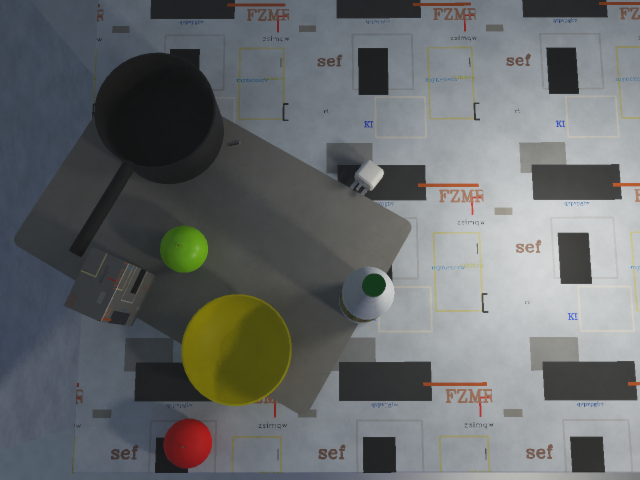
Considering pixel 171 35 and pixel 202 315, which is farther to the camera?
pixel 171 35

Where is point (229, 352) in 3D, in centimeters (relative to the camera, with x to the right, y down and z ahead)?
(-15.5, 19.2, 114.6)

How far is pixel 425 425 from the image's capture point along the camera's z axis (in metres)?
1.129

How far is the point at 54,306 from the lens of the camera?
5.720ft

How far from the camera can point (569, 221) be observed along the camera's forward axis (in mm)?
1185

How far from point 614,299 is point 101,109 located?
0.936 metres

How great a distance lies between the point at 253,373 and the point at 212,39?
0.615 metres

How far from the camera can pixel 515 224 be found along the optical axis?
3.887 feet

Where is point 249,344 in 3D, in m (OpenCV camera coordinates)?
(-0.121, 0.179, 1.148)

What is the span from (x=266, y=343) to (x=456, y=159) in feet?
1.541

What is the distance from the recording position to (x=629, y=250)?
117.6 cm

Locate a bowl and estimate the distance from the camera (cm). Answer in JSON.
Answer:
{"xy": [236, 350], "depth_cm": 114.6}

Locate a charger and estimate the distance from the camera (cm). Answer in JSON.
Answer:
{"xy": [367, 176], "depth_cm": 115.6}

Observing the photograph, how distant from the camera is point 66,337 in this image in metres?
1.825

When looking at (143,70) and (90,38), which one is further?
(90,38)

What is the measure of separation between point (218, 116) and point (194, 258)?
245mm

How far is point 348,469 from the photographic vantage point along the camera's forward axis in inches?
44.01

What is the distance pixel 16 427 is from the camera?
5.004 feet

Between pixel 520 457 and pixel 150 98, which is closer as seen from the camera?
pixel 520 457
